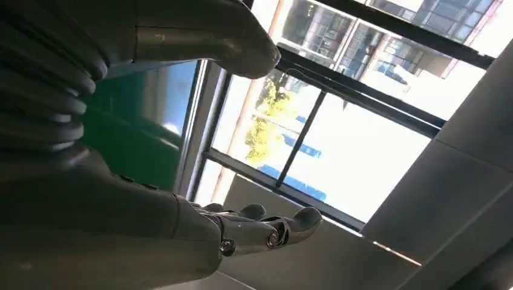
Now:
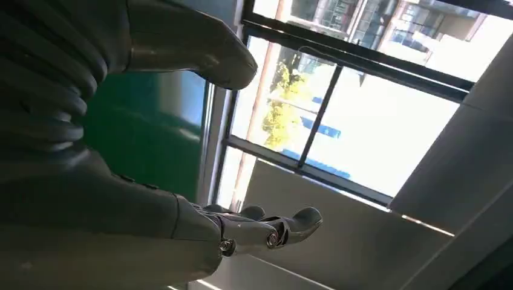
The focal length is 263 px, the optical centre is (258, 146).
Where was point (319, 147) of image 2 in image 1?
[299, 166]
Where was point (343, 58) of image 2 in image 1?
[328, 84]
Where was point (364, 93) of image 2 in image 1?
[345, 119]
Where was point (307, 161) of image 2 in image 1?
[286, 180]
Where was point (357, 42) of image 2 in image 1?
[341, 71]
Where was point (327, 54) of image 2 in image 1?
[313, 78]
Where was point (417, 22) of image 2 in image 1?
[399, 56]
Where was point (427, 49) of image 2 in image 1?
[406, 83]
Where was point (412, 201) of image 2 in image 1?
[383, 229]
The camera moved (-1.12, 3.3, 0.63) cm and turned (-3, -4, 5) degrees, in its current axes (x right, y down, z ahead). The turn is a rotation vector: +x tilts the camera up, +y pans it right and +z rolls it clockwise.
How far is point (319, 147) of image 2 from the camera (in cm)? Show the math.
In image 1: (299, 166)
Lens distortion: small
Without the rotation = (299, 166) rotated by (3, 4, -5) degrees = (319, 148)
Parallax in y = 148 - 147 = 1 px, too small to triangulate
Depth ≈ 315.6 cm
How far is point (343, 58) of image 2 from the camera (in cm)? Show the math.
In image 1: (328, 84)
Lens distortion: small
Without the rotation = (328, 84) rotated by (3, 4, -5) degrees = (343, 61)
Parallax in y = 61 - 58 = 3 px, too small to triangulate
Depth ≈ 257.4 cm
